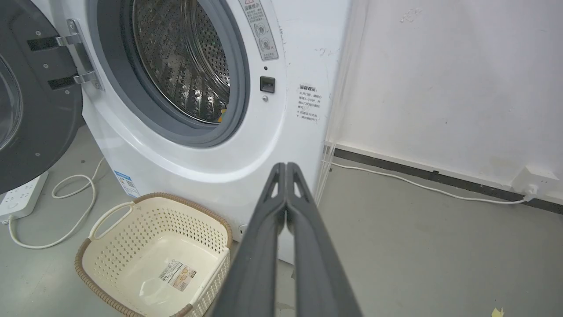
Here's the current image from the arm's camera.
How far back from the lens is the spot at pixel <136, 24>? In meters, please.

0.447

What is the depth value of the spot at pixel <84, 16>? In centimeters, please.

38.5

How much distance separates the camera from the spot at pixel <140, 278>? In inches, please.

21.7

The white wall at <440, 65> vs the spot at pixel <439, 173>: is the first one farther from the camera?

No.

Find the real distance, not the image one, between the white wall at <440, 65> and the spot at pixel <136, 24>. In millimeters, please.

787

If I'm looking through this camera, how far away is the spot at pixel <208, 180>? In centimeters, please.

48.9

